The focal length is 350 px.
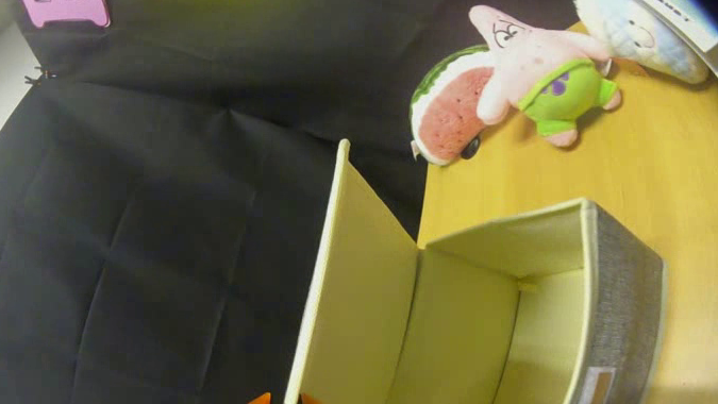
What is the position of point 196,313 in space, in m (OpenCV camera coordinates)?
(-0.422, 0.329, 0.797)

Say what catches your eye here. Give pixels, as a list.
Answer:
- pale wooden tabletop [673,179]

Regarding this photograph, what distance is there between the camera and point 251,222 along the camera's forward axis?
0.948m

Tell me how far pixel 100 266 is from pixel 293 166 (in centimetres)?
66.0

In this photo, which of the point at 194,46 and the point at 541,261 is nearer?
the point at 541,261

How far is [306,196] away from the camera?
1040 mm

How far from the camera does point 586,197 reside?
0.368 metres

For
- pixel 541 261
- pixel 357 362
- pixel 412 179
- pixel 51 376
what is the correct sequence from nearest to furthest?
pixel 357 362 < pixel 541 261 < pixel 51 376 < pixel 412 179

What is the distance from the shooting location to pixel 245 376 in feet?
2.562

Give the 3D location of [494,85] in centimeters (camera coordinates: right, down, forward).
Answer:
(19.4, -19.1, 44.2)

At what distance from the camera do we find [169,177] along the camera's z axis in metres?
0.904

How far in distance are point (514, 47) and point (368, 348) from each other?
17.48 inches

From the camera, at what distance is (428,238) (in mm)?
728

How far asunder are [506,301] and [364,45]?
60.4 centimetres

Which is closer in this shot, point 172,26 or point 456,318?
point 456,318

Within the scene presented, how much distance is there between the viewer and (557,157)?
433 millimetres

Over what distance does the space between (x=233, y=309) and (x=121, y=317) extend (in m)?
0.314

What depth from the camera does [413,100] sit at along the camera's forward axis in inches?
25.15
